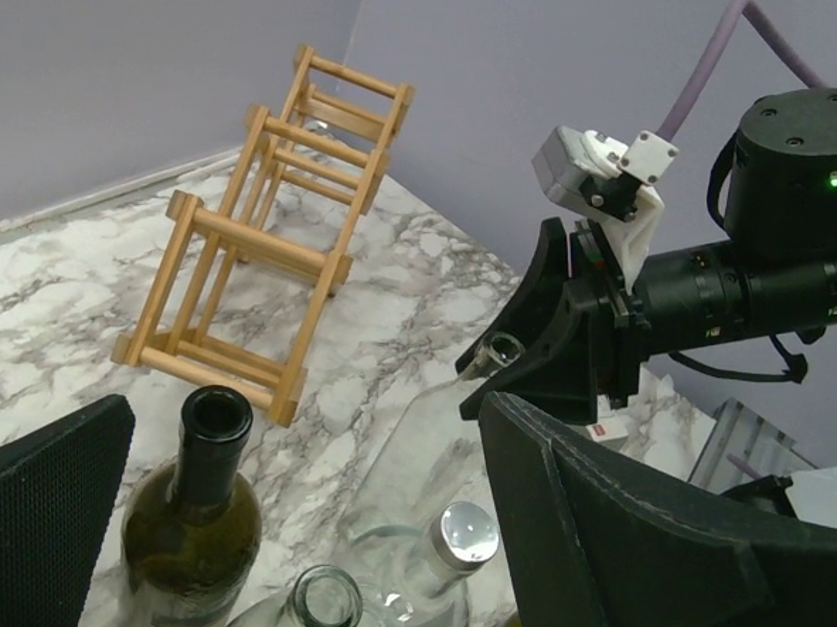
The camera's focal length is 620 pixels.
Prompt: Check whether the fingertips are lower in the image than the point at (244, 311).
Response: Yes.

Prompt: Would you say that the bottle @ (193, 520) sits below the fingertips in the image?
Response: Yes.

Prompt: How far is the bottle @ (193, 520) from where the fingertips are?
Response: 17.2 cm.

